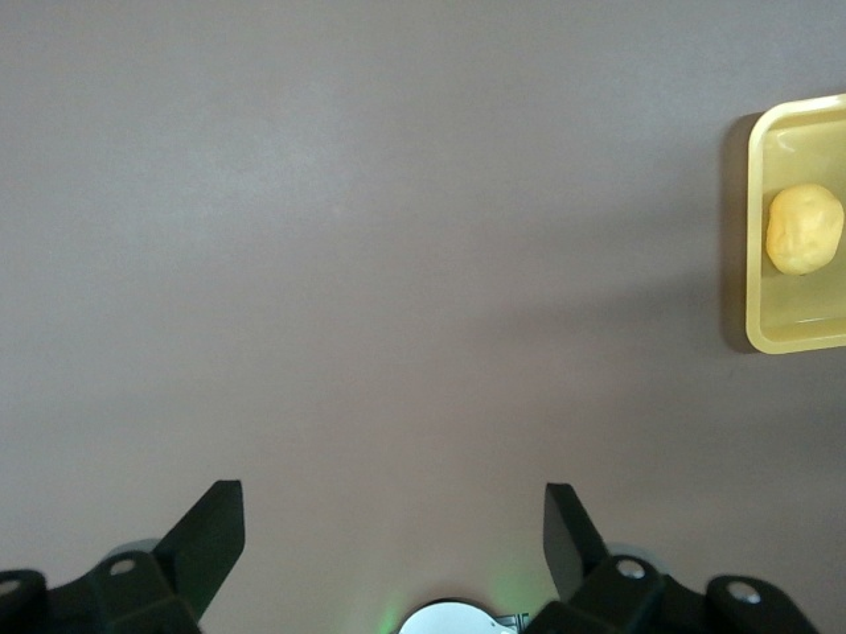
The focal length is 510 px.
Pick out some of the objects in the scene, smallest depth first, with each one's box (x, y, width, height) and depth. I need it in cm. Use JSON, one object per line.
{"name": "yellow potato", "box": [767, 184, 78, 91], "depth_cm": 50.9}
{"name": "yellow plastic tray", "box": [746, 95, 100, 259], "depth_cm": 53.0}

